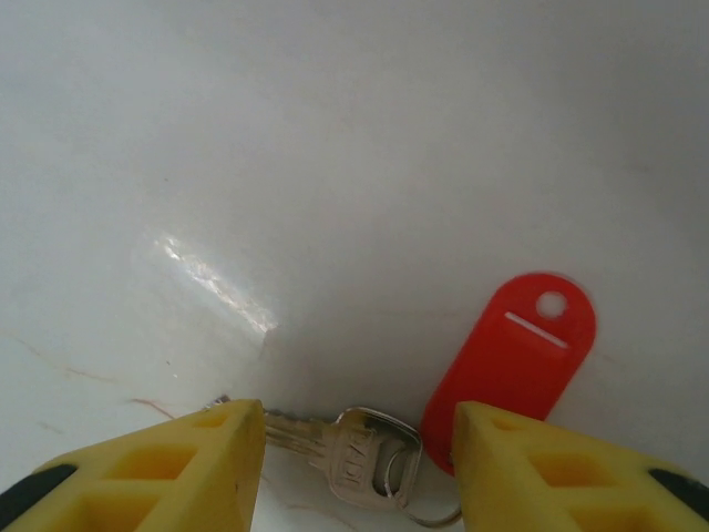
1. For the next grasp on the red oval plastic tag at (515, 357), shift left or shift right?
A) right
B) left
A
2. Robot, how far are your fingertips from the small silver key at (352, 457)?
1.2 cm
